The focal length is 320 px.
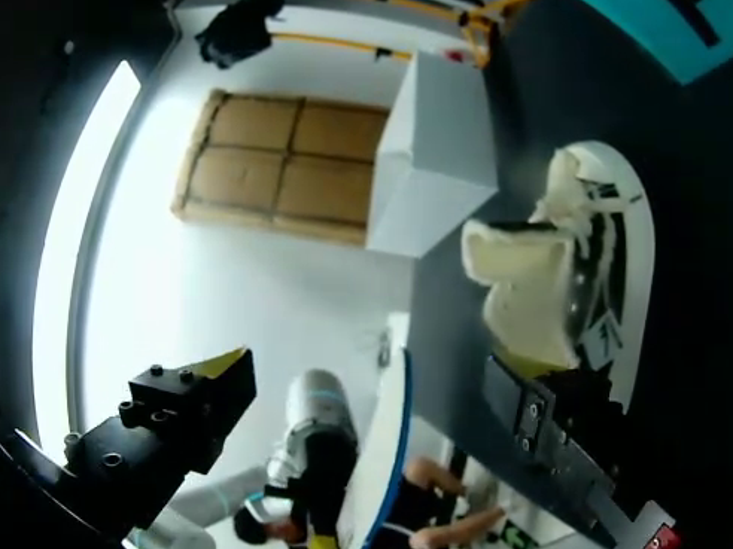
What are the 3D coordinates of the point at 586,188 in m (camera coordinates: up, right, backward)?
(0.059, 0.160, -0.183)

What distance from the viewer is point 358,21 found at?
1626 millimetres

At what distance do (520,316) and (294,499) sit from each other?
0.892 ft

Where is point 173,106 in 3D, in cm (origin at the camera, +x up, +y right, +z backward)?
(110.4, -132.9, -162.8)

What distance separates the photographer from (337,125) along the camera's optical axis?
1.589 metres

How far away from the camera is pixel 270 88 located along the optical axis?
1.709 meters

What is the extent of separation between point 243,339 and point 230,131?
1.143 metres

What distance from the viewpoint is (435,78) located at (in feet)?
1.536

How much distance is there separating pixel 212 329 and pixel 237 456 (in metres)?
0.716

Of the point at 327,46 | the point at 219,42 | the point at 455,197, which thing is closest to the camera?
the point at 455,197

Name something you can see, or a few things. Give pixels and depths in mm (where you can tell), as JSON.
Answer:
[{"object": "insole", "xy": [374, 479]}, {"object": "shoe", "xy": [595, 256], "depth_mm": 171}]

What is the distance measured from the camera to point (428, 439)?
1690 millimetres

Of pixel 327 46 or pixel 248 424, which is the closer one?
pixel 248 424

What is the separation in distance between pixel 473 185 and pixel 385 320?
1.253 m

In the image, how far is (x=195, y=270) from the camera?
1523 mm

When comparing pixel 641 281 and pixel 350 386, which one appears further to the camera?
pixel 350 386

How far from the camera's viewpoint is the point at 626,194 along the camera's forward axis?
16.6 cm

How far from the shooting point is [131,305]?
4.722 ft
